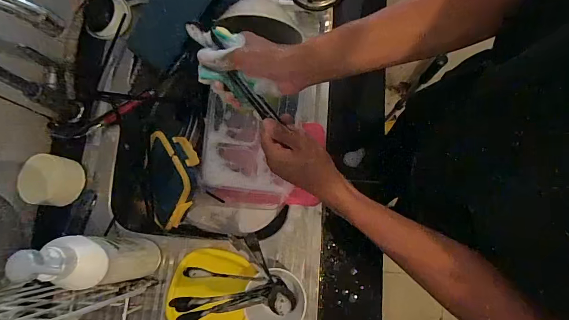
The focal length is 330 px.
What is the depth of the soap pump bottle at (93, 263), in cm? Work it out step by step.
Opposite edges: (5, 263), (161, 263)
Real size ≈ 19.6 cm
Size in the image = 161 − 5 = 156 px
Distance from the camera = focal length × real size ÷ size in the image = 330 × 19.6 ÷ 156 = 41.5 cm
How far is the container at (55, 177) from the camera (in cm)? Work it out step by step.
Opposite edges: (16, 181), (86, 181)
Real size ≈ 11.3 cm
Size in the image = 86 − 16 = 70 px
Distance from the camera = focal length × real size ÷ size in the image = 330 × 11.3 ÷ 70 = 53.3 cm
